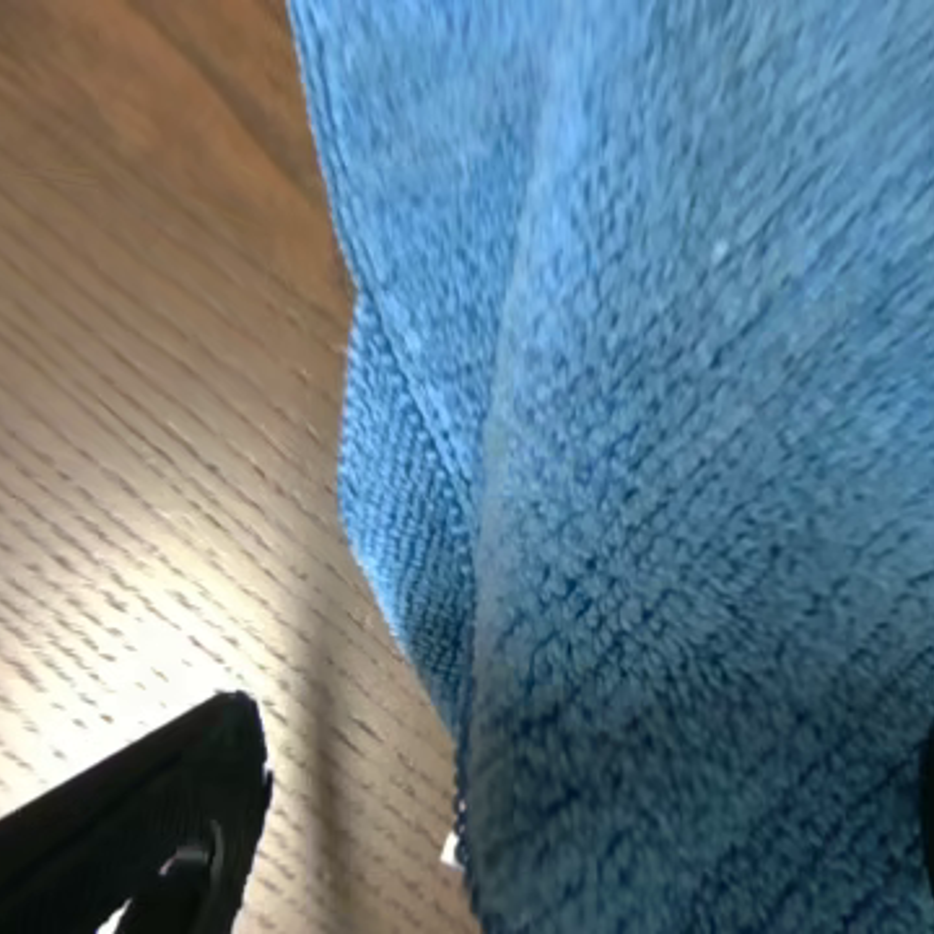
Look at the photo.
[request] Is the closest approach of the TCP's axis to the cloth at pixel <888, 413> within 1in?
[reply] No
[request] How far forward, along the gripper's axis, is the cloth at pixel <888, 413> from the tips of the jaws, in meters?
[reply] I'd say 0.05m.
